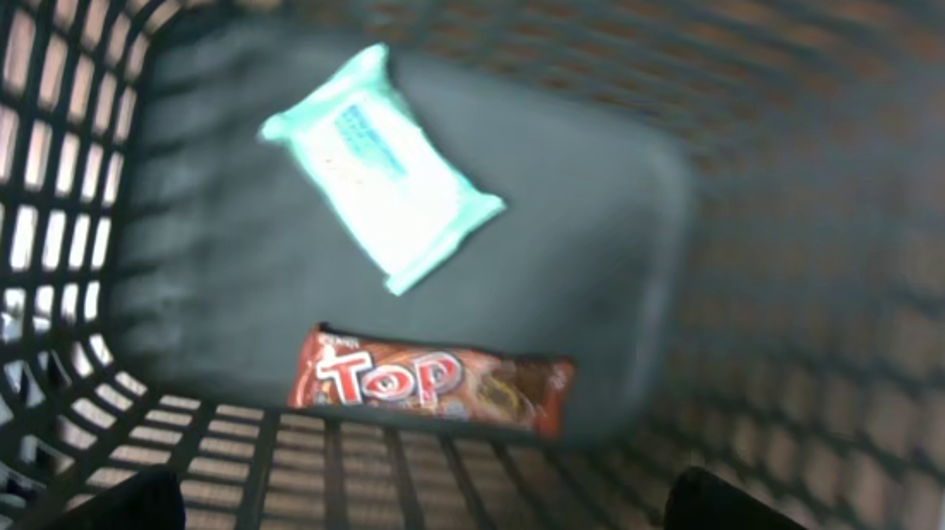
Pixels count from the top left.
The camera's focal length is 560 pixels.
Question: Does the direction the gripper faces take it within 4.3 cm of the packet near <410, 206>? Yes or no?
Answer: Yes

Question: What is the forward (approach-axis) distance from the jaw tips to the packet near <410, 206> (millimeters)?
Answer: 252 mm

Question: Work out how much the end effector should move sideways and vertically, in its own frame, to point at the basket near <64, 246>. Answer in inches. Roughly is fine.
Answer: 7 in to the left / 1 in down

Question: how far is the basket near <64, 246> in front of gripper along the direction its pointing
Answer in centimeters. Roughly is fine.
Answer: 19 cm

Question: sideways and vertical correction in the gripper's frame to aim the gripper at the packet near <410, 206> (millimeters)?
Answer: 6 mm to the left / 24 mm down

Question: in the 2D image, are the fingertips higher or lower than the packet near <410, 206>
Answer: Lower

